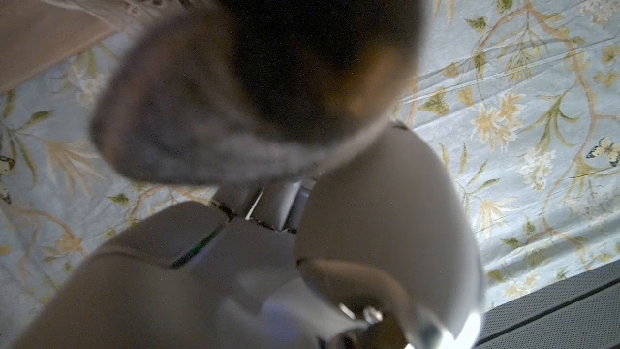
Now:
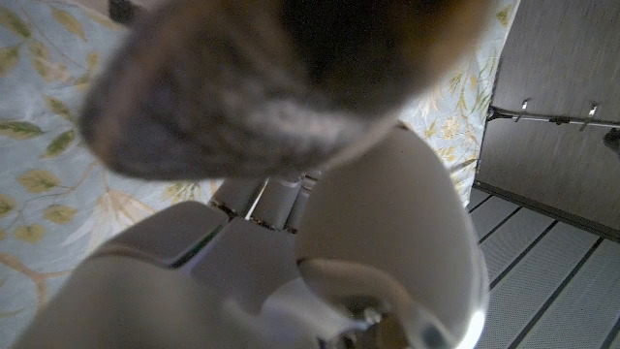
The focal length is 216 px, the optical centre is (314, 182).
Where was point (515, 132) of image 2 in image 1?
out of view
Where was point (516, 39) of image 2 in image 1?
out of view
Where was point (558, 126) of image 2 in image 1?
out of view
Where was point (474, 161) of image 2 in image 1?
out of view
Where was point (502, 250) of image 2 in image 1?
out of view
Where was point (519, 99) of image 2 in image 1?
out of view
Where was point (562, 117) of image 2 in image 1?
out of view
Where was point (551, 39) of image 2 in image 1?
out of view
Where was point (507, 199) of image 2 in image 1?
out of view
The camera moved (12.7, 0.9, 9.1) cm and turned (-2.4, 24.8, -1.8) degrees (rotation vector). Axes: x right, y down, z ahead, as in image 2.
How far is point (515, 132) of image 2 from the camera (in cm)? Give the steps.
Same point in image 1: out of view, so can't triangulate
Depth ≈ 151.4 cm
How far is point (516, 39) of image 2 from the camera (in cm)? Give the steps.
Same point in image 1: out of view, so can't triangulate
Depth ≈ 133.6 cm
